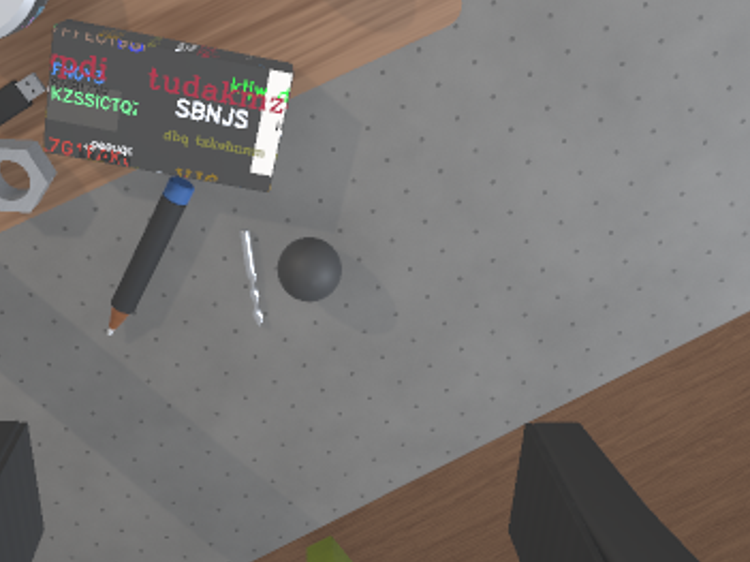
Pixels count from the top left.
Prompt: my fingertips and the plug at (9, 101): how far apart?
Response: approximately 13.7 in

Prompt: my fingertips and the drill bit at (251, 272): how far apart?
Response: approximately 13.5 in

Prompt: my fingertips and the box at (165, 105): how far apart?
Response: approximately 11.7 in

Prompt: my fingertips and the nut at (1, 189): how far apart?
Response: approximately 14.1 in

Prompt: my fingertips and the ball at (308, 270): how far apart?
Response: approximately 12.1 in

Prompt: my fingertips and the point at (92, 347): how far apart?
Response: approximately 15.4 in

